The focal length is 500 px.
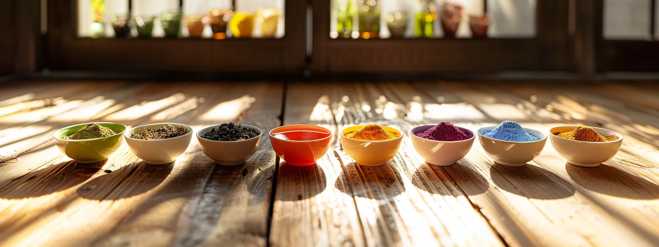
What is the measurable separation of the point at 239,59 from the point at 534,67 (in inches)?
59.1

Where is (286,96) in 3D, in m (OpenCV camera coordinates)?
(-0.17, -0.11, 1.99)

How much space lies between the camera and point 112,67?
2.50 meters

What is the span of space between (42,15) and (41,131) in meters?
1.41

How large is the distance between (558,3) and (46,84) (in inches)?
96.5

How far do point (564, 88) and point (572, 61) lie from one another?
1.32 ft

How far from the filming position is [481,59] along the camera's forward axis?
2566 mm

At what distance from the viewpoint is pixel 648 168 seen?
102 cm

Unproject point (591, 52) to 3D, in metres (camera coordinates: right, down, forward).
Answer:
(1.31, -0.35, 2.51)

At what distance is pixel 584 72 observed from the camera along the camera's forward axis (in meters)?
2.53

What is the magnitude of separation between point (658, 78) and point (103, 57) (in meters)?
2.74

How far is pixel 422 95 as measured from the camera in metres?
2.03

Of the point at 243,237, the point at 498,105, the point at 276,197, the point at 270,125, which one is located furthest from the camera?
the point at 498,105

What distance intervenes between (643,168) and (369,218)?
2.07ft

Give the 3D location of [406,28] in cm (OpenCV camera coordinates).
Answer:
(39, -48, 256)

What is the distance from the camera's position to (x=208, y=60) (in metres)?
2.53

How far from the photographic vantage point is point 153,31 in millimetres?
2525

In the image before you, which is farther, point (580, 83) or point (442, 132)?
point (580, 83)

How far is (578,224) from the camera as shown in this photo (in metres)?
0.74

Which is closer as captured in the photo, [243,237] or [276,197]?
[243,237]

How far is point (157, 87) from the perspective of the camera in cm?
221

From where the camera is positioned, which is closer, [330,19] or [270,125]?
[270,125]

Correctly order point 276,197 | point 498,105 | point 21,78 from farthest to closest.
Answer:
point 21,78, point 498,105, point 276,197
